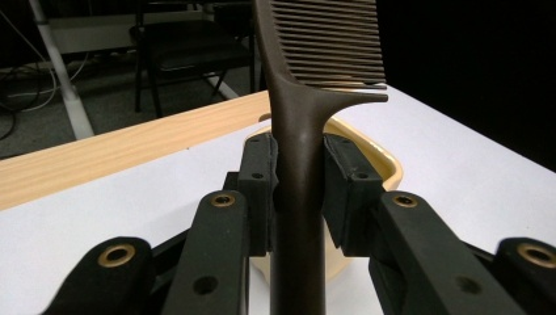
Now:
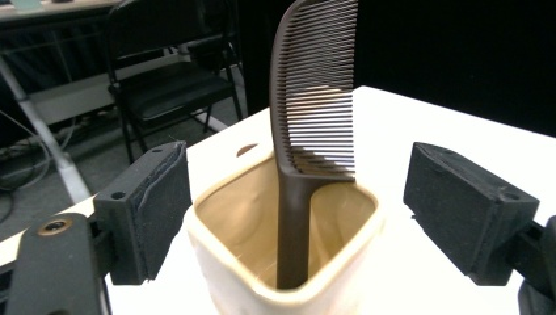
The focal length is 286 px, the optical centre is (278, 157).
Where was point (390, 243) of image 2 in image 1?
hidden
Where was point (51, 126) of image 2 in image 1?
[64, 56]
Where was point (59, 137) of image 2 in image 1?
[70, 68]
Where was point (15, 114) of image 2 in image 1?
[30, 36]
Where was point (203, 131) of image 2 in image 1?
[212, 95]
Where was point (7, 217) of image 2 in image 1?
[7, 135]
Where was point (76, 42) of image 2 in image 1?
out of view
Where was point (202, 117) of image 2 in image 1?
[214, 80]
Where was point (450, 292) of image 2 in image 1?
hidden
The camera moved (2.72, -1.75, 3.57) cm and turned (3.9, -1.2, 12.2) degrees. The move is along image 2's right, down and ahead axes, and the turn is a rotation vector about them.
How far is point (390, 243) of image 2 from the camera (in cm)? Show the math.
Same point in image 1: hidden, so can't triangulate
Depth by eye ≈ 24.6 cm
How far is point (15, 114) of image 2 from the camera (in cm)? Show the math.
Same point in image 1: (30, 36)
Lens distortion: small
With the camera's turn undone = (30, 36) rotated by (-3.9, 1.2, -12.2) degrees = (28, 112)
Disparity in x = 28 - 15 = 13 px
Pixels from centre = 28 - 278 = -250 px
Depth = (focal length * move right - pixels from centre * move ahead) / disparity = (286 * 2.72 - (-250) * 3.57) / 13 = (777.92 - (-892.5)) / 13 = 1670.42 / 13 = 128.5 cm
